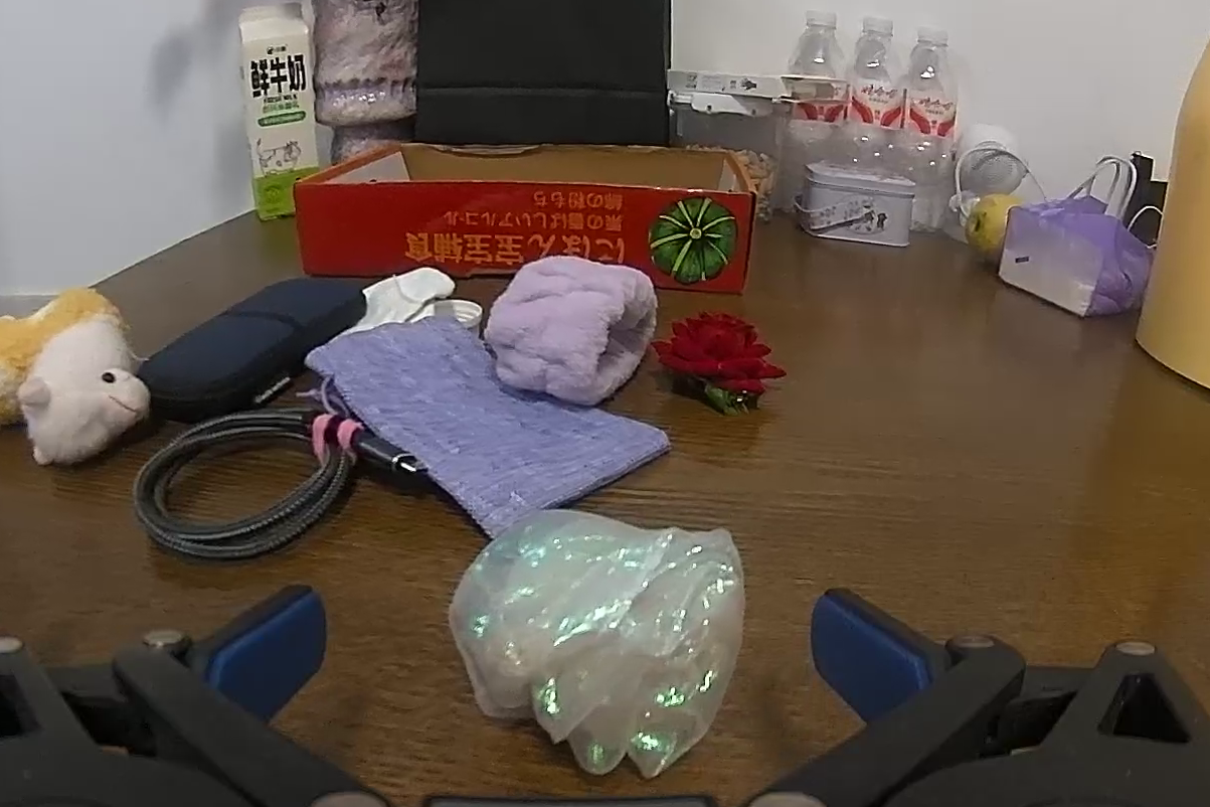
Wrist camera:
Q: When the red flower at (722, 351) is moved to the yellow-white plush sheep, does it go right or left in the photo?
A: left
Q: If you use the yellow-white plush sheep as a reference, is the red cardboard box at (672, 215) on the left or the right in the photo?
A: right
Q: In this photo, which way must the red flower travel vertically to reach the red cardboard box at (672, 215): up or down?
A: up
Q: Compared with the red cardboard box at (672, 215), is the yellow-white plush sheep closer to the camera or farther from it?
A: closer
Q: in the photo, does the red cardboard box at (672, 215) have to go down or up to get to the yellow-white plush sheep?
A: down
